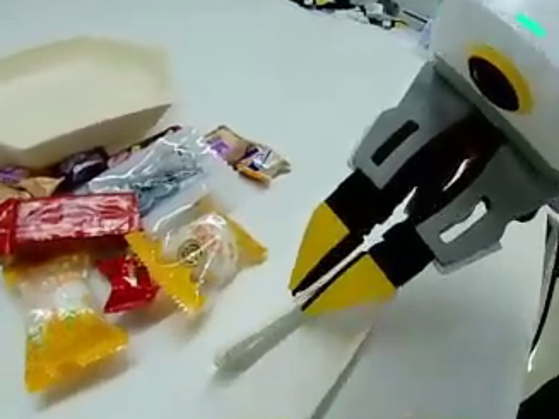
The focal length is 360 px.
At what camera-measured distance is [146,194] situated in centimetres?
20.6

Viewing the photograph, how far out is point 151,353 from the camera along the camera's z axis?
0.488ft

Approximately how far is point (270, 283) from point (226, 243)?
3.6cm

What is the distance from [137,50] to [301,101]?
194 mm

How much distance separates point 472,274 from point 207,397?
0.745ft

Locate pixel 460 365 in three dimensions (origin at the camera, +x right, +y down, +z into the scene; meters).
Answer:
(0.110, 0.095, 0.187)

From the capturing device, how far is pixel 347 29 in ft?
3.112

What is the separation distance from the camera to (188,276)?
16.4 cm

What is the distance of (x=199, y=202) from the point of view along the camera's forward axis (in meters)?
0.209

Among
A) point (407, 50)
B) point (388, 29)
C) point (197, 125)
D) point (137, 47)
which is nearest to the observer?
point (197, 125)

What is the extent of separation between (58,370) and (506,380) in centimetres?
25.7

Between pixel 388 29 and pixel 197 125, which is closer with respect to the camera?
pixel 197 125

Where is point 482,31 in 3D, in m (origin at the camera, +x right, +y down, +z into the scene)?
(0.055, -0.055, 0.085)

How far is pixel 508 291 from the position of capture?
25.8 centimetres

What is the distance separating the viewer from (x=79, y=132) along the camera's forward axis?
20.3 centimetres

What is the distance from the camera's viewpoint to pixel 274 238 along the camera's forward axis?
0.226m

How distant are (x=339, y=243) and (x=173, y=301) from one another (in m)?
0.087

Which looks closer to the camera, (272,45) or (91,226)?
(91,226)

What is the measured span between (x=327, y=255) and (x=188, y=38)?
448 millimetres

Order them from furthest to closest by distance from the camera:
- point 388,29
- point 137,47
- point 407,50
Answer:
point 388,29, point 407,50, point 137,47

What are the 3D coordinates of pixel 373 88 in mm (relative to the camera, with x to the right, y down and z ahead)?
(142, -199, 547)

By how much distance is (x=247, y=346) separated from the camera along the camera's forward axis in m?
0.165

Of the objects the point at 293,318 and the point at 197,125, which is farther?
the point at 197,125
